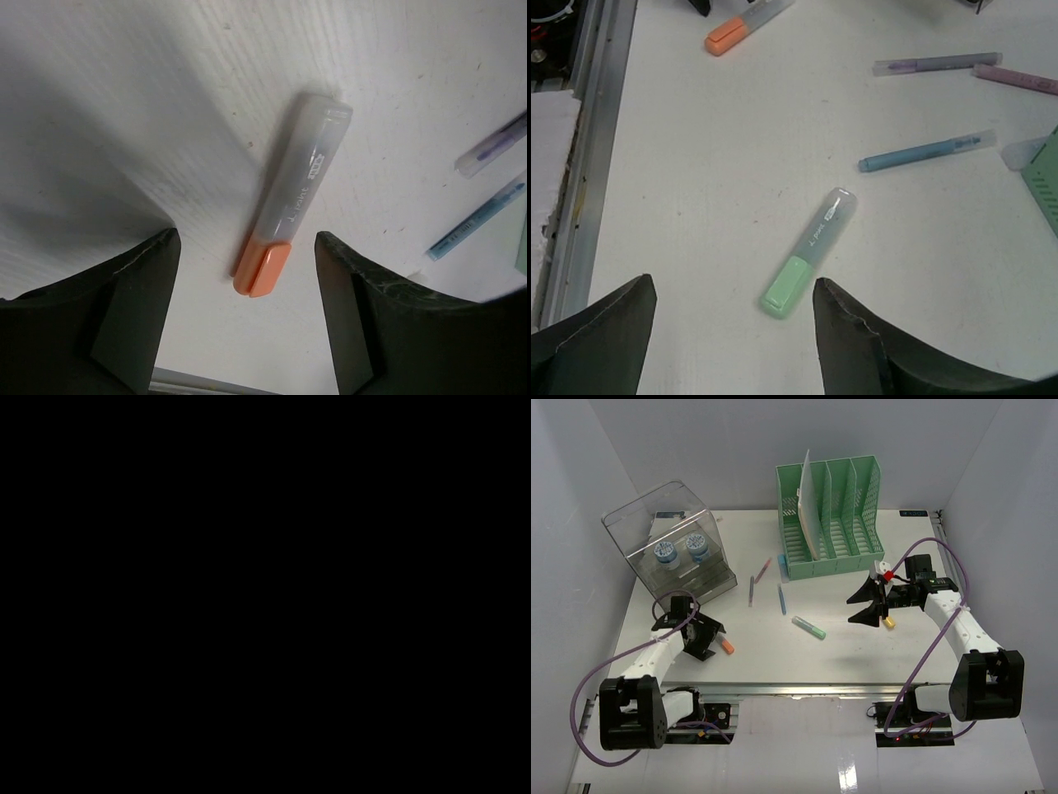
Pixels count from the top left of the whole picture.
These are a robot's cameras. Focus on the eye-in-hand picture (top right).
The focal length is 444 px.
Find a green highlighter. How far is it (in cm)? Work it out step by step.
Pixel: (811, 253)
Endpoints: (795, 244), (821, 261)
Size in the image = √((821 - 795)² + (261 - 244)²) = 31 px
Actual size ≈ 2.4 cm
Distance from the camera = focal length · actual size / size in the image = 444 · 2.4 / 31 = 34.4 cm
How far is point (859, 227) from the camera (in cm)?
35.5
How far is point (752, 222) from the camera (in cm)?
36.6
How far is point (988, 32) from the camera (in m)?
0.441
